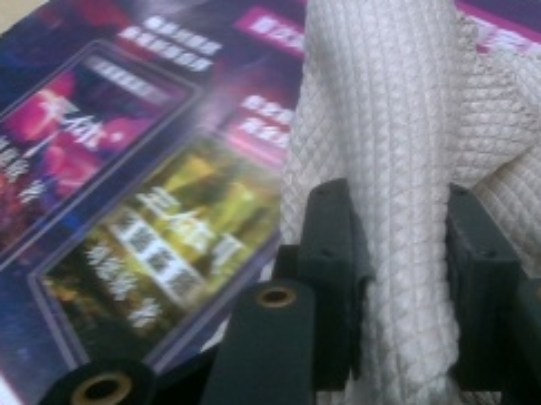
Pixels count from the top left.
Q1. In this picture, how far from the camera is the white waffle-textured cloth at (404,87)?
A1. about 8.0 cm

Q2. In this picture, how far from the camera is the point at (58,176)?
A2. about 13.6 cm

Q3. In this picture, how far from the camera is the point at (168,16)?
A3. about 15.2 cm

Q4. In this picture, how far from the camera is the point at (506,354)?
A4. about 6.6 cm

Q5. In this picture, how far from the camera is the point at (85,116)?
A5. about 14.2 cm

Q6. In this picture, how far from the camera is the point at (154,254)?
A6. about 12.1 cm

